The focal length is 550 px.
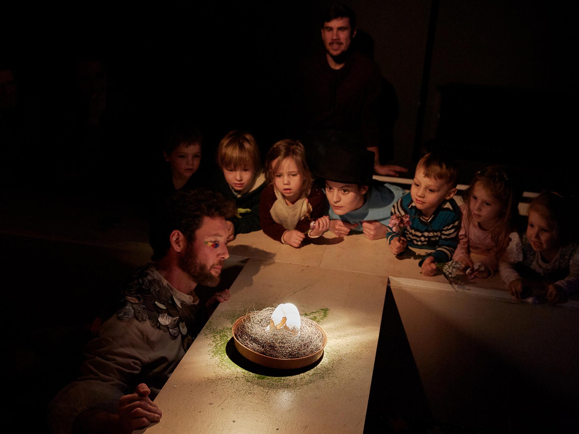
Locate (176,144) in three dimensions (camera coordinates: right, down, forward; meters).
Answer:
(-0.70, -0.45, 3.41)

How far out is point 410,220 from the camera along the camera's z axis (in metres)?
3.43

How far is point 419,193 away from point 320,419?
1.63 metres

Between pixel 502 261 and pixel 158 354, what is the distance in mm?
2053

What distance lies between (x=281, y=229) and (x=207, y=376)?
4.78ft

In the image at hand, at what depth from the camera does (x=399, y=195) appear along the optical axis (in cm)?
367

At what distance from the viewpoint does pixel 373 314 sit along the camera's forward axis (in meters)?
2.72

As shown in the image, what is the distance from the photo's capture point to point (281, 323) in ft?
7.59

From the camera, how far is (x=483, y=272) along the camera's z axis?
10.7 ft

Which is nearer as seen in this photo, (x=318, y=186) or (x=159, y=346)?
(x=159, y=346)

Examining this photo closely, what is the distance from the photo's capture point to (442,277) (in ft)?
10.6

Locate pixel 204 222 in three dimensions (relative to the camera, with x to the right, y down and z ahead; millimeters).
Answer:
(-406, 26, 2622)

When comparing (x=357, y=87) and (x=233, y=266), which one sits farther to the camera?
(x=357, y=87)

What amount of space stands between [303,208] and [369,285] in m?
0.75

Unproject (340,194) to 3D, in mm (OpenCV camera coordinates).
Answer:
(326, -142, 3470)

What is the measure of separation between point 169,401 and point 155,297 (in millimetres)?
568

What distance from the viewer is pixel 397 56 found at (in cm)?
481

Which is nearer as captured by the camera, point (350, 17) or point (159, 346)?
point (159, 346)

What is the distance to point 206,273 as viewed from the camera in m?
2.61

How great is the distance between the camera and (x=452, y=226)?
334cm

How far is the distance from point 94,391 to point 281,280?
46.3 inches

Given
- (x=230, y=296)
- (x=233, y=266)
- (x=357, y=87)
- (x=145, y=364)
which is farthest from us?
(x=357, y=87)

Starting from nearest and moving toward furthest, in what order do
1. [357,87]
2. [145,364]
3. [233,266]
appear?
1. [145,364]
2. [233,266]
3. [357,87]
